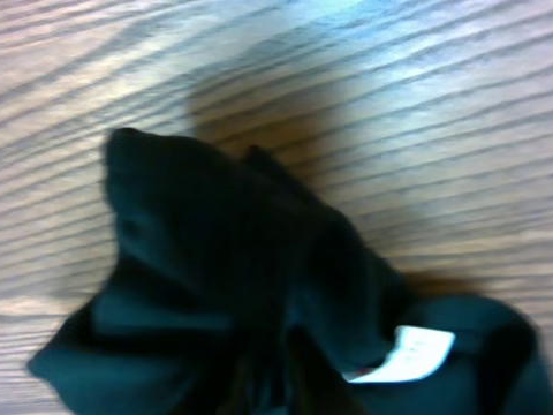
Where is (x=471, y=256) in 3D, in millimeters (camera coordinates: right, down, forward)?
(91, 23, 176)

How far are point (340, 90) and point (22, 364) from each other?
0.783ft

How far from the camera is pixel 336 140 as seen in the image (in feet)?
0.54

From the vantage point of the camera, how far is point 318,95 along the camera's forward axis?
15.7 centimetres

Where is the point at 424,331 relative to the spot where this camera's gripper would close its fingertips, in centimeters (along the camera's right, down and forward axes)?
(7.1, 2.3, 8.0)

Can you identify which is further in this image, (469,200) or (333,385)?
(469,200)

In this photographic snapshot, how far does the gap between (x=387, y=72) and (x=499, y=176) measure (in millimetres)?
67

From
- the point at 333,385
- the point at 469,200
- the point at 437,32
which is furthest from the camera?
the point at 469,200

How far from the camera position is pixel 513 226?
0.17 metres

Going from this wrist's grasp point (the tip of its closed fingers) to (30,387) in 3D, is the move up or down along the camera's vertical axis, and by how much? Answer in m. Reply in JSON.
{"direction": "down", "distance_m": 0.077}

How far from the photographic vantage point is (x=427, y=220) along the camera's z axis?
17.2cm

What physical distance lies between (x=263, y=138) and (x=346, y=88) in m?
0.04

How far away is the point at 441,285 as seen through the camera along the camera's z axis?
182 mm

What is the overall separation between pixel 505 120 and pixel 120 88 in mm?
164

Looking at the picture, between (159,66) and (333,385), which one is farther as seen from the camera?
(159,66)

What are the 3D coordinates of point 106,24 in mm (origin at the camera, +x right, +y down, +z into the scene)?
(-71, -77, 154)

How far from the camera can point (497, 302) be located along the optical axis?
178 millimetres

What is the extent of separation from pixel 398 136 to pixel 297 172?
0.149 ft

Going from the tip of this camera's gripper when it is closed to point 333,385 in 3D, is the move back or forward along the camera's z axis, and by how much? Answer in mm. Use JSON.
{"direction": "back", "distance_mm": 33}

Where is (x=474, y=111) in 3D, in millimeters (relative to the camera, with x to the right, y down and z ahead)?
(82, -40, 155)

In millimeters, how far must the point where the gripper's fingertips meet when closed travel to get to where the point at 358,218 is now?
94

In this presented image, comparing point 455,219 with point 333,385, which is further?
point 455,219

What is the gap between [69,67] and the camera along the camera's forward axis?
0.16 metres

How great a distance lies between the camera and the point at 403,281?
7.09 inches

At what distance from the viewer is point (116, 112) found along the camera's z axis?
0.17 meters

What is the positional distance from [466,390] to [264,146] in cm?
15.6

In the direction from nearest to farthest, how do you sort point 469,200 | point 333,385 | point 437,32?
1. point 333,385
2. point 437,32
3. point 469,200
